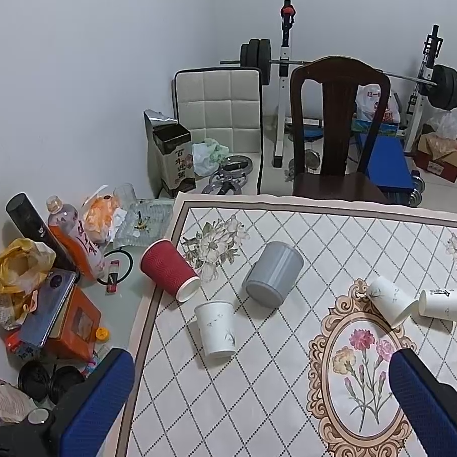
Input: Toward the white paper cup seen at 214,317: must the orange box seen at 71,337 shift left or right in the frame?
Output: Right
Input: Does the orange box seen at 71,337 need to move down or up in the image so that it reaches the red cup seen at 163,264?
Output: Up
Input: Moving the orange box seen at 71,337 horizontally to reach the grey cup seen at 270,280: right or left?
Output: Right
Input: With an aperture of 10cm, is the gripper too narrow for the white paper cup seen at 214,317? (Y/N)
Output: N
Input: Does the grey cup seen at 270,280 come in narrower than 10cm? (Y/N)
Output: Y
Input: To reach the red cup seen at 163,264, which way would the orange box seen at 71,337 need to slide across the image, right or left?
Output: Right
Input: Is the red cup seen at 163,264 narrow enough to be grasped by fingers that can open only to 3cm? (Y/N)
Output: N
